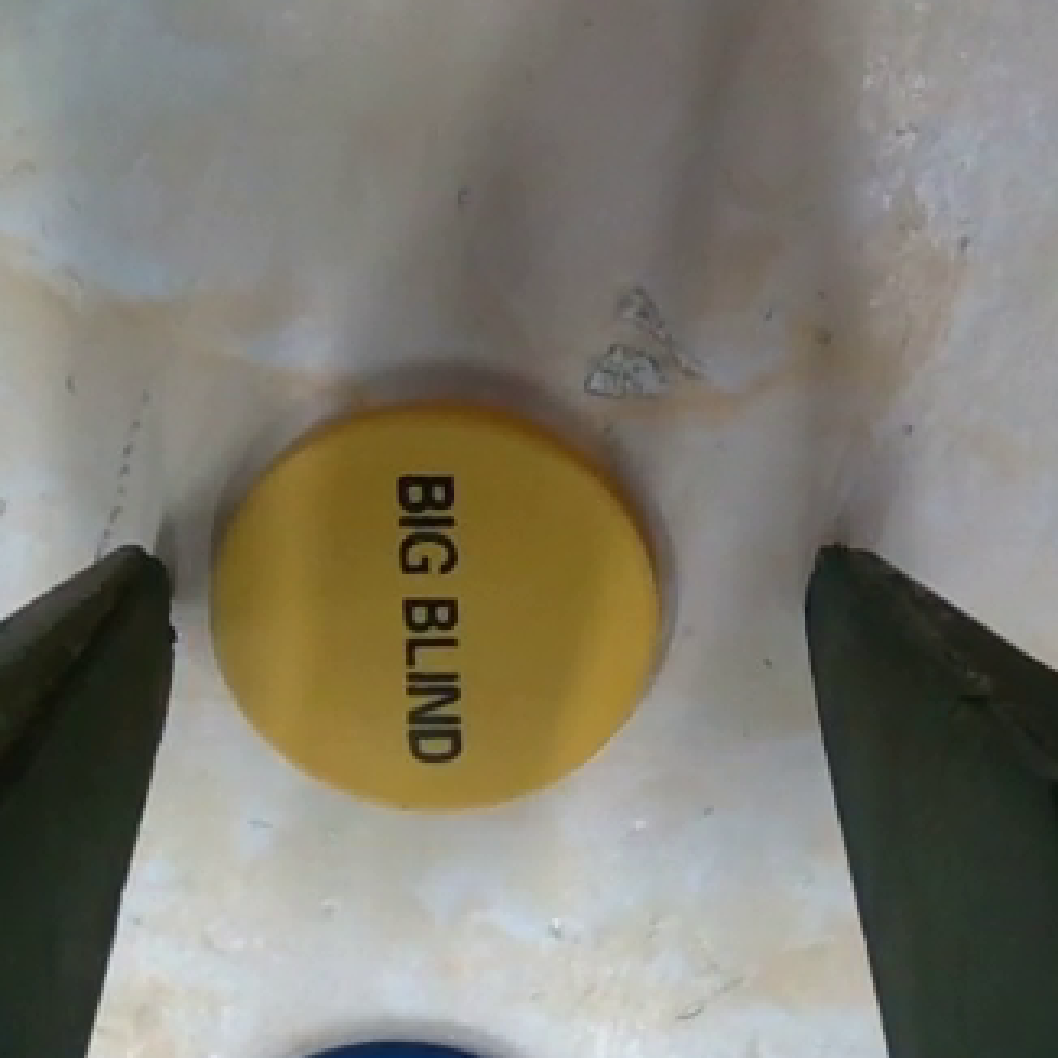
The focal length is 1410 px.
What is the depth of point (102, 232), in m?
0.14
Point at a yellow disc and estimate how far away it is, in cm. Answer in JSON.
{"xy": [433, 608], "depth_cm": 14.8}
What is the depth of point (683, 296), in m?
0.14
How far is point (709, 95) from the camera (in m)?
0.14
